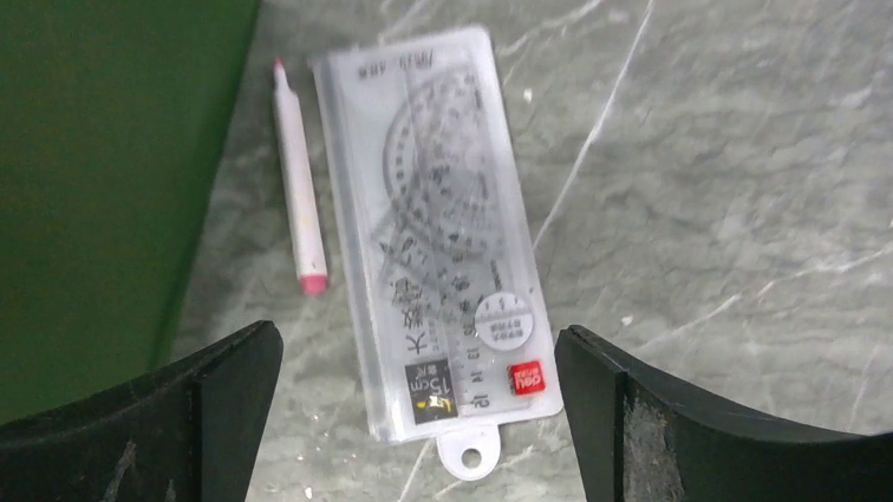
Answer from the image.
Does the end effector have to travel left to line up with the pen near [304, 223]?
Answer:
yes
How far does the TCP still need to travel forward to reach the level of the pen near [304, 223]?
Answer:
3.2 inches
